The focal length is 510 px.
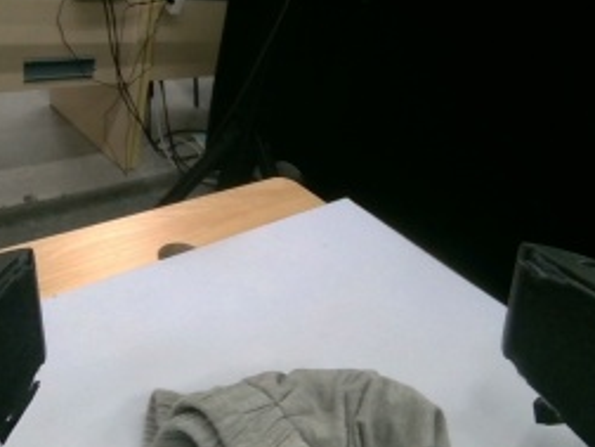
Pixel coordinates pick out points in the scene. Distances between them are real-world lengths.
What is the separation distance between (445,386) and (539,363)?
1.264 feet

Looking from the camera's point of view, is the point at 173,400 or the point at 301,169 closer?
the point at 173,400

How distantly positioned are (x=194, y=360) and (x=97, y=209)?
125.4cm

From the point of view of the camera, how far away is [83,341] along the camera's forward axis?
36.4cm

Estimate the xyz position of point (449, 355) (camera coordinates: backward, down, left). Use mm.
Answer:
(-485, 120, -135)

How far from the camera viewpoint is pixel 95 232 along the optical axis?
1.647 ft

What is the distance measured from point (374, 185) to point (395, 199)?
8.1cm

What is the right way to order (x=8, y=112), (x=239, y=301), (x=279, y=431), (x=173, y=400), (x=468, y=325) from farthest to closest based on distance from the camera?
(x=8, y=112) > (x=468, y=325) > (x=239, y=301) > (x=173, y=400) > (x=279, y=431)

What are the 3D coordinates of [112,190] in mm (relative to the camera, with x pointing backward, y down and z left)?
(-1611, -109, 605)

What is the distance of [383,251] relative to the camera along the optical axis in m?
0.60

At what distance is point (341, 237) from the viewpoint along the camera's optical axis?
0.60 m

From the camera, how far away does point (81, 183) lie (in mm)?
1595

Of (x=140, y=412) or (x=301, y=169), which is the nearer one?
(x=140, y=412)

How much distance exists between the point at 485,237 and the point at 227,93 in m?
0.80

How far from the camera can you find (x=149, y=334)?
391 millimetres

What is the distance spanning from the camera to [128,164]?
170.7 cm

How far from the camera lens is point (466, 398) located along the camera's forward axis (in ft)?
1.46

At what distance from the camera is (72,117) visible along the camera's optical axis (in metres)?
1.88

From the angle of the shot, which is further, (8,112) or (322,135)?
(8,112)

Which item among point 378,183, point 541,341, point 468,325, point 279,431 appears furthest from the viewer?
point 378,183

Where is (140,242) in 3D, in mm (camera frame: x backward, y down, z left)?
(-510, 19, 162)

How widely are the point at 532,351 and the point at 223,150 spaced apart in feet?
4.95

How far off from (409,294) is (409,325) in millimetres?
48
